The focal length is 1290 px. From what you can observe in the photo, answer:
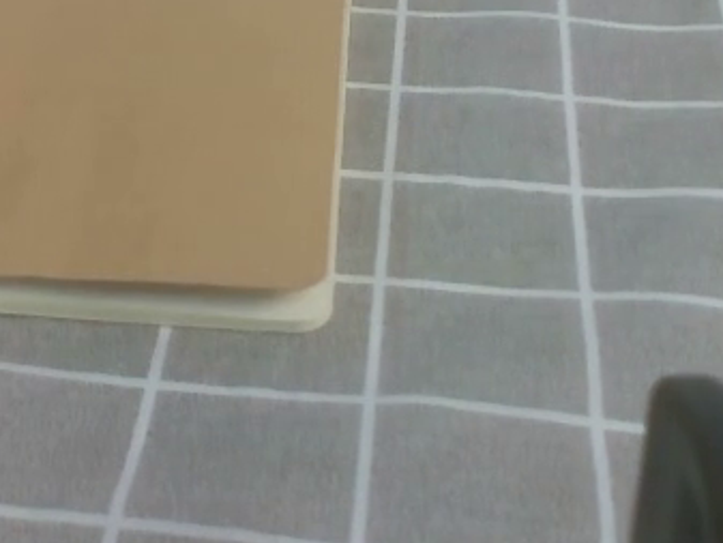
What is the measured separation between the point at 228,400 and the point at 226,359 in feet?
0.039

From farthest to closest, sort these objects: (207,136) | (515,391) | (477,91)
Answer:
(477,91), (207,136), (515,391)

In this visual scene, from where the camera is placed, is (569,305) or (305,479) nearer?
(305,479)

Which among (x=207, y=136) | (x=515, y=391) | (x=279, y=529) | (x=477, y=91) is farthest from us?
(x=477, y=91)

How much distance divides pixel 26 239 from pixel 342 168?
8.6 cm

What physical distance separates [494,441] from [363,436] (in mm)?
27

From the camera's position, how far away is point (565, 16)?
0.397 meters

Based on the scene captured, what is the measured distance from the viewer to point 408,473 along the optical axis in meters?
0.271

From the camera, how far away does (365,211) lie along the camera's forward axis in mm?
330

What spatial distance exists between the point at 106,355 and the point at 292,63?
4.21 inches

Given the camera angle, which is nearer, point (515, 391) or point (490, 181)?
point (515, 391)

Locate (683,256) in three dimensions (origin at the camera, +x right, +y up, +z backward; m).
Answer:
(0.077, 0.004, -0.323)

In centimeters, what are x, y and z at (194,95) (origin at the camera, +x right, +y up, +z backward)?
(-4.5, 4.7, -34.3)

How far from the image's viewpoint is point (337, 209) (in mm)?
329

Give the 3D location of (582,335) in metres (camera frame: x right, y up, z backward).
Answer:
(0.050, -0.015, -0.302)

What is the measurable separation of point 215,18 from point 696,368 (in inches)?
6.53

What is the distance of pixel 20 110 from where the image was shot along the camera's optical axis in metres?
0.340

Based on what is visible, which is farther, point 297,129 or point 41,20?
point 41,20

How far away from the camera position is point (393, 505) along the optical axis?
0.265 metres

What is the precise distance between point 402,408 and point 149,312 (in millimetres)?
63

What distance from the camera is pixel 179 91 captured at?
34.5 cm

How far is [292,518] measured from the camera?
0.262m

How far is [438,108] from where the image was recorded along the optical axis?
1.189 feet
